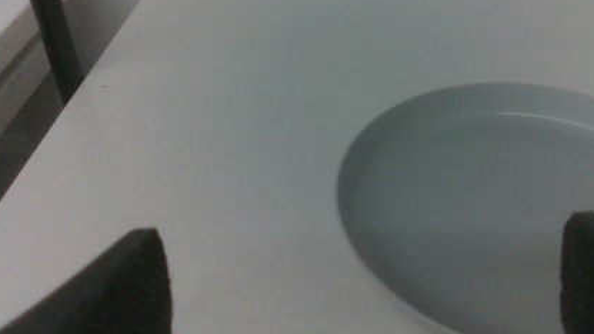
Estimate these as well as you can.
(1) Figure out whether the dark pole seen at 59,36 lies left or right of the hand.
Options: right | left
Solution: left
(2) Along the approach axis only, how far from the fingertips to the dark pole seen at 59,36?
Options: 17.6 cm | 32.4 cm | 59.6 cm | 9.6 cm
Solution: 32.4 cm
